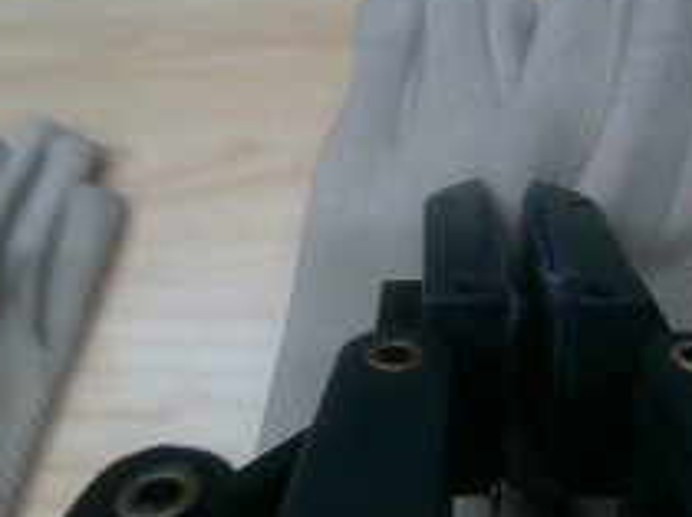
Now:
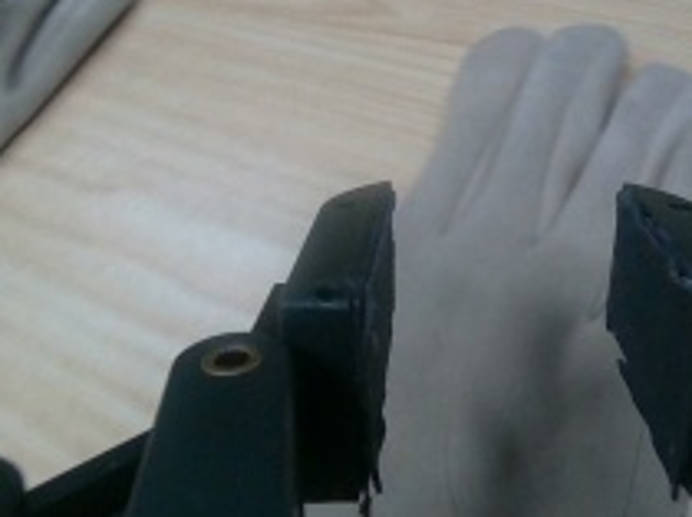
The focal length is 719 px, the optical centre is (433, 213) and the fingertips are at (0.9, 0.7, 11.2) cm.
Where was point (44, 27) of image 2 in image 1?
[54, 271]
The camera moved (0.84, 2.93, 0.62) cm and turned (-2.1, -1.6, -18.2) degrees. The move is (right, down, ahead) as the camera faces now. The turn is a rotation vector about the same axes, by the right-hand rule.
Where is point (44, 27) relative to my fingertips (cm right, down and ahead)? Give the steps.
Match in image 1: (54, 271)
Lens distortion: small
Corrected for the turn = (54, 271) rotated by (2.1, 1.6, 18.2) degrees = (84, 128)
Shift in y = 128 - 27 = 101 px
Pixels from centre = 128 - 213 = -85 px
Depth = (focal length × move down - pixels from centre × move ahead) / shift = (719 × 2.93 - (-85) × 0.62) / 101 = (2106.67 - (-52.7)) / 101 = 2159.37 / 101 = 21.4 cm
Right of the camera = (x - centre x) × depth / focal length = (44 - 433) × 21.4 / 719 = -11.6 cm
Down from the camera = (y - centre y) × depth / focal length = (27 - 213) × 21.4 / 719 = -5.5 cm
From the fingertips = (right, down, depth) - fingertips = (-11.6, -5.5, 21.4) - (0.9, 0.7, 11.2) = (-12.5, -6.2, 10.2) cm
Would closing now pinch that exact spot? no
